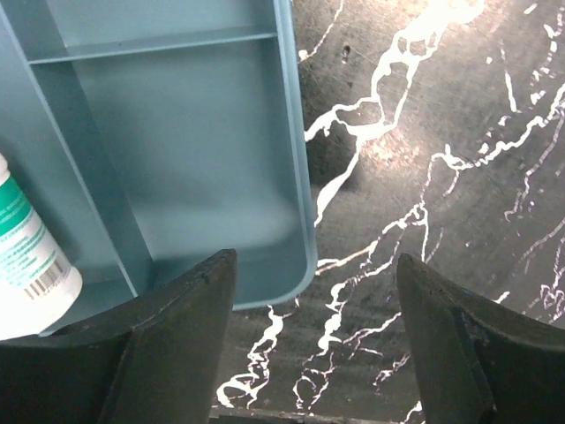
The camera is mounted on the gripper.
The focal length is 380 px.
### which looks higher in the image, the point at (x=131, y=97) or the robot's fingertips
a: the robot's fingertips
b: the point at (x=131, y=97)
b

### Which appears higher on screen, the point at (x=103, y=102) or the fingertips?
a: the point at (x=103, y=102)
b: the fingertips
a

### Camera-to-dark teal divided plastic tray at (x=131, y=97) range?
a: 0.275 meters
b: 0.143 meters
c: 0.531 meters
b

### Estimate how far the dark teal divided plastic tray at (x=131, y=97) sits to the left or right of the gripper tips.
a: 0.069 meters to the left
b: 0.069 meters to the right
a

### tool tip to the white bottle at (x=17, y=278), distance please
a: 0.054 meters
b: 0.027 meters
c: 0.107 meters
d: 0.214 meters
c

